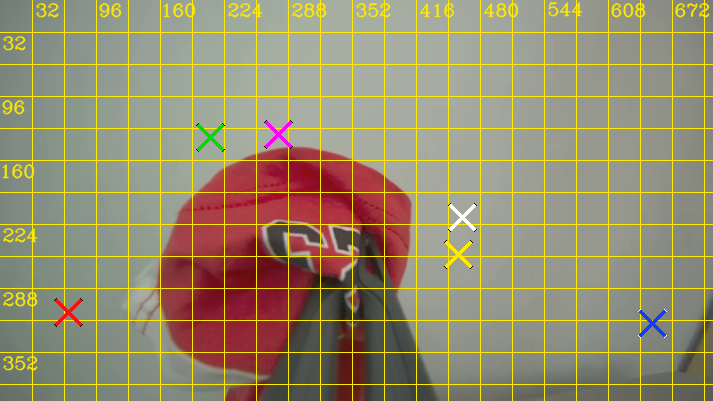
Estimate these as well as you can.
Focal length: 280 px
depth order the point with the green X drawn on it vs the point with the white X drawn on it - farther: The point with the white X drawn on it.
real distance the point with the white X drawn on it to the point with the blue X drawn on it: 22.4 inches.
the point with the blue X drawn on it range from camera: 22.1 inches.
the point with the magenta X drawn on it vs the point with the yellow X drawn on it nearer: The point with the magenta X drawn on it.
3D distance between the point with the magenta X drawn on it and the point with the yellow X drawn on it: 12.3 inches.
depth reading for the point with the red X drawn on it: 13.2 inches.
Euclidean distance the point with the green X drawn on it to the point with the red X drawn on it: 11.6 inches.
